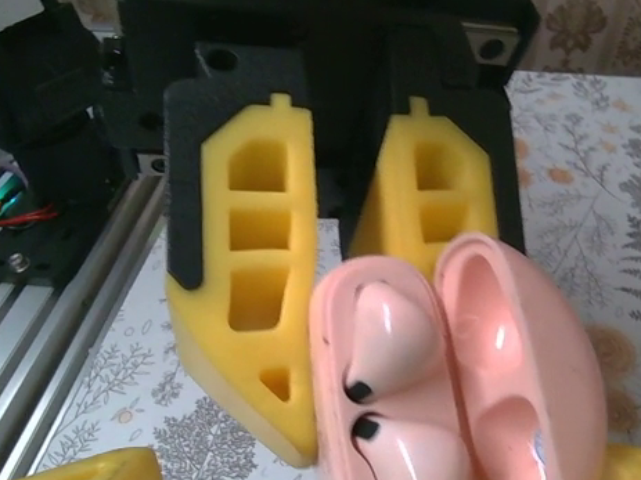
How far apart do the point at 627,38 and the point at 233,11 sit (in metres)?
0.653

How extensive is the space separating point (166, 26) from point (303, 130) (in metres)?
0.037

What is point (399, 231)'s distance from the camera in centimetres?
10.1

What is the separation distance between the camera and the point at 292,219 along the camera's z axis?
0.315 ft

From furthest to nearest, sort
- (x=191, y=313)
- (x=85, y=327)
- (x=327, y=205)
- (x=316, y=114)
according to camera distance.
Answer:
(x=85, y=327)
(x=327, y=205)
(x=316, y=114)
(x=191, y=313)

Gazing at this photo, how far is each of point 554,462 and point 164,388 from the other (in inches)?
11.78

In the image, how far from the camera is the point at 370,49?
0.388 ft

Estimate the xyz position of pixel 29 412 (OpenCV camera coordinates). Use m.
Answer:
(-0.175, 0.105, 0.333)

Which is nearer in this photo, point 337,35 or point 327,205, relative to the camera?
point 337,35

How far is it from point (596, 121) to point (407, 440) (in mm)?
515

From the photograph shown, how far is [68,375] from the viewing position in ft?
1.141

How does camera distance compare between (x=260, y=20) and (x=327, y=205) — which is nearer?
(x=260, y=20)

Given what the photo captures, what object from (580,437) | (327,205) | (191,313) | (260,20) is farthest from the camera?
(327,205)

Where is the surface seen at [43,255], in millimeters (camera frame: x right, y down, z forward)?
(-201, 12, 408)

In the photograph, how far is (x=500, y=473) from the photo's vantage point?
77 millimetres

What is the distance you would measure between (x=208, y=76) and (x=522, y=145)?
43.4 cm

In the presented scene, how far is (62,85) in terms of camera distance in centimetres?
37.7

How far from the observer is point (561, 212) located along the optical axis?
1.364 ft

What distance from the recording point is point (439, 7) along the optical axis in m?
0.125

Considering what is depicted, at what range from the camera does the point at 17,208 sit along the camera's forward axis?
462mm

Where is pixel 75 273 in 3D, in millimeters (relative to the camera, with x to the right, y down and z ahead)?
(-179, 25, 408)

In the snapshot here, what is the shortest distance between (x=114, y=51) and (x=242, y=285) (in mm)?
69

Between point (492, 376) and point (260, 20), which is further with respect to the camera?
point (260, 20)
